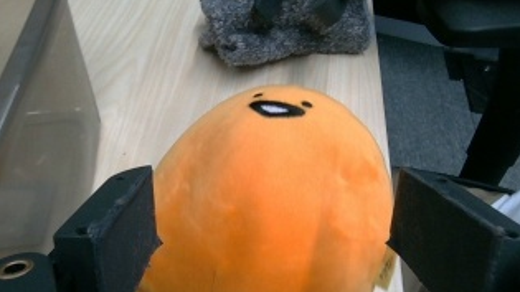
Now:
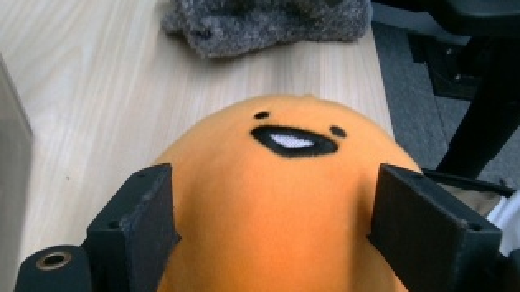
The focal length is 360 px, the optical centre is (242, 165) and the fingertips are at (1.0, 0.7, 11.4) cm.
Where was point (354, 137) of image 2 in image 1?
[319, 109]
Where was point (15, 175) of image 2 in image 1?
[88, 149]
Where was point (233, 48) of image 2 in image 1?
[253, 58]
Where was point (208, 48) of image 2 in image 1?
[233, 58]
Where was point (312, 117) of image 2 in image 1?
[291, 95]
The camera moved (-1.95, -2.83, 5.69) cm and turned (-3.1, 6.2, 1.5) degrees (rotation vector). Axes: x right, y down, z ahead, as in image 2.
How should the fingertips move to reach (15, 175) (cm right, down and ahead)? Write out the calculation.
In image 1: (88, 149)
Lens distortion: small
With the camera's turn undone = (88, 149) rotated by (3.1, -6.2, -1.5) degrees = (38, 133)
Parallax in y = 133 - 175 = -42 px
Pixels from centre = 133 - 165 = -32 px
Depth = (focal length * move down - pixels from centre * move ahead) / parallax = (360 * (-2.83) - (-32) * 5.69) / (-42) = (-1018.8 - (-182.08)) / (-42) = -836.72 / (-42) = 19.9 cm
Right of the camera ≈ -12.7 cm
Down from the camera ≈ 0.6 cm
From the fingertips = (right, down, depth) - fingertips = (-12.7, 0.6, 19.9) - (1.0, 0.7, 11.4) = (-13.7, -0.1, 8.5) cm
Between the fingers? no
